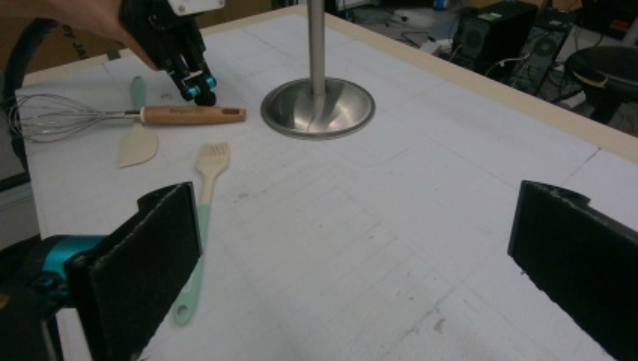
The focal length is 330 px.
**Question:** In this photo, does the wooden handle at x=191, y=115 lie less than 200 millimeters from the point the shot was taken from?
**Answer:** no

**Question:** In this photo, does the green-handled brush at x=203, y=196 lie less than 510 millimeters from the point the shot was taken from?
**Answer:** yes

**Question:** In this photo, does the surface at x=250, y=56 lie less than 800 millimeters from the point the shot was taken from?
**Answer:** yes

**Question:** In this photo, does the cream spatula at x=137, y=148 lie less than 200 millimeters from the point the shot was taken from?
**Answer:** no

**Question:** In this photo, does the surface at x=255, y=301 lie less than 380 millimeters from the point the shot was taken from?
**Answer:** yes

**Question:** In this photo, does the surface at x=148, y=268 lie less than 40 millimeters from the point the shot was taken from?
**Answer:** no

